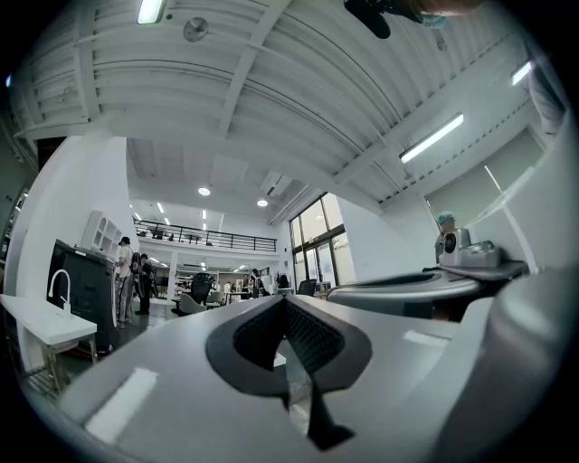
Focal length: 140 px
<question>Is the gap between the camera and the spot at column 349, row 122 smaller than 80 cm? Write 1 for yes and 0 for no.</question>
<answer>0</answer>
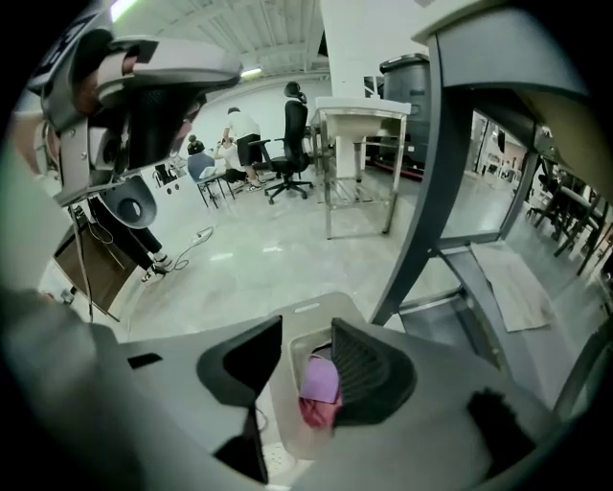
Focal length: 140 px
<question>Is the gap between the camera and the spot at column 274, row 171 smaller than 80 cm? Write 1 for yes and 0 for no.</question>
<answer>0</answer>
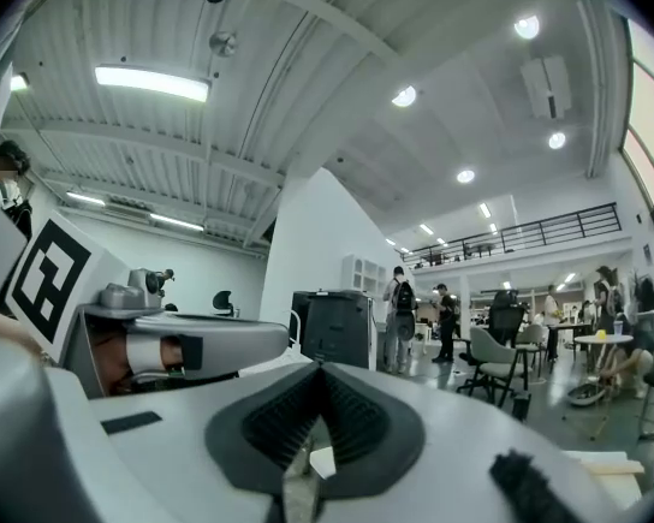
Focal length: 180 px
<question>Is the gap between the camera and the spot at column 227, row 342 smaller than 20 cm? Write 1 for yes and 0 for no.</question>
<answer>1</answer>
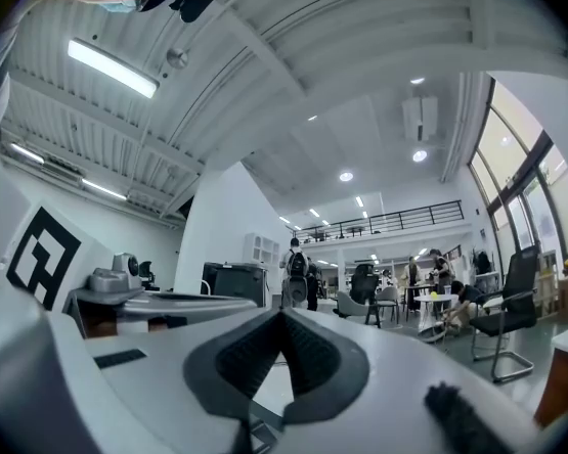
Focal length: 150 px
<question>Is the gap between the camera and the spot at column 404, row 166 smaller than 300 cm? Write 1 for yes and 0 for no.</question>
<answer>0</answer>
